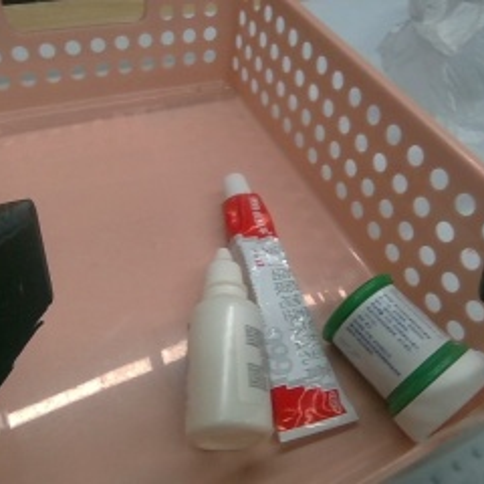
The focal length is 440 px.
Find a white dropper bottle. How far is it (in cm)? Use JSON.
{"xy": [226, 418], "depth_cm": 14.5}
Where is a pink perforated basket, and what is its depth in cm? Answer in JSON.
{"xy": [93, 119], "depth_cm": 28.1}
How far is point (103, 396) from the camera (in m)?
0.173
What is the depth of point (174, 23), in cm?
27.9
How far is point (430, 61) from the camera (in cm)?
37.3
